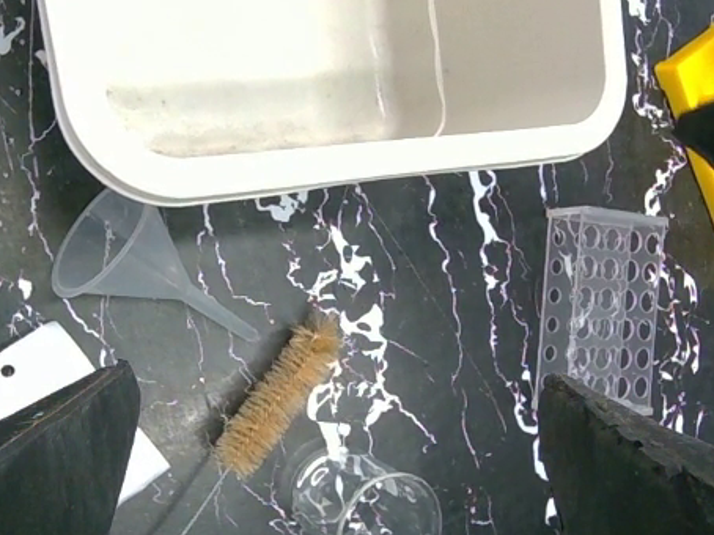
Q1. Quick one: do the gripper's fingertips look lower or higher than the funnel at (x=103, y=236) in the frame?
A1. lower

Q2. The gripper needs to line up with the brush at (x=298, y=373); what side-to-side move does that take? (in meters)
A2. 0.021 m left

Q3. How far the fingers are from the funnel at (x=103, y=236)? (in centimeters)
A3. 20.7 cm

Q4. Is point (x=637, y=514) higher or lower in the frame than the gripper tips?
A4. lower

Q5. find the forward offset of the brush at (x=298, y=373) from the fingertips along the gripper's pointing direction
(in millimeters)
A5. 116 mm

